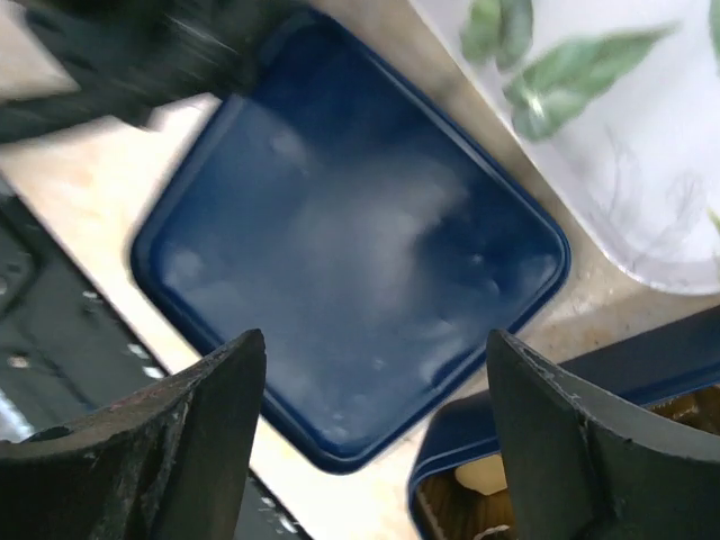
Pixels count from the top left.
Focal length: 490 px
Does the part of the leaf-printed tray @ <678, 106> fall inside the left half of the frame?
no

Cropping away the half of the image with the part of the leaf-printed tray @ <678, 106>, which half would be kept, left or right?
left

